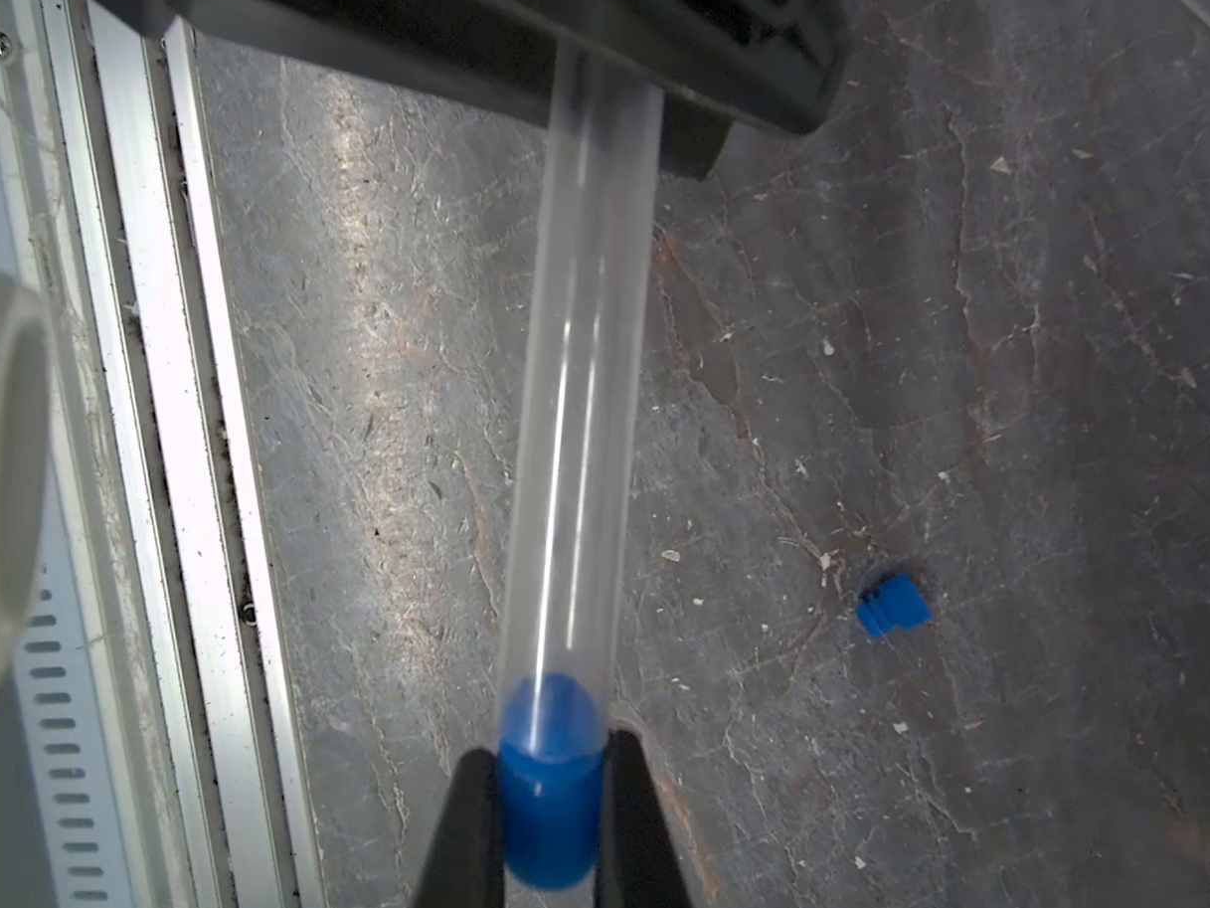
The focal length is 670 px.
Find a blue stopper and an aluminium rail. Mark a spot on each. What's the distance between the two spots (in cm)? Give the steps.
Blue stopper: pixel (548, 817), depth ~ 8.2 cm
Aluminium rail: pixel (168, 462), depth ~ 27.5 cm
Difference in the image plane ~ 15.4 cm
Depth difference = 27.5 - 8.2 = 19.3 cm
Distance = sqrt(difference in the image plane**2 + depth difference**2) = sqrt(15.4**2 + 19.3**2) = 24.7 cm
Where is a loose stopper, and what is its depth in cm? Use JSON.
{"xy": [891, 609], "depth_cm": 23.2}
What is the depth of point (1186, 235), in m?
0.216
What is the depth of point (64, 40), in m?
0.260
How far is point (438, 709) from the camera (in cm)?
26.9
